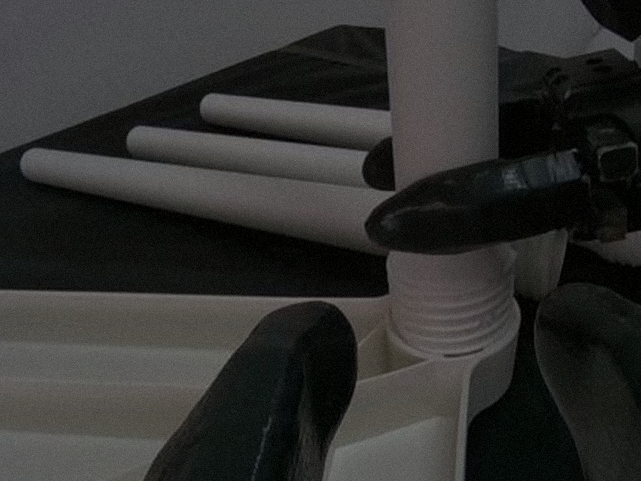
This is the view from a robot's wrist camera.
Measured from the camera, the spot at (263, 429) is 6.5 cm away.
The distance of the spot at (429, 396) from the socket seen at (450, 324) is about 2.9 cm.
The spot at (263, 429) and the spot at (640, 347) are 4.4 cm apart.
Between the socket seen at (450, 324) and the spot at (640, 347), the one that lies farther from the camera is the socket seen at (450, 324).
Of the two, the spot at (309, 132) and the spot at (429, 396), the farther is the spot at (309, 132).
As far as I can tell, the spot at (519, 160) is 18.4 cm from the camera.
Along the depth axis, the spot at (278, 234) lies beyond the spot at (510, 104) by 13.4 cm.
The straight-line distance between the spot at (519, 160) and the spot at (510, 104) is 4.8 cm.
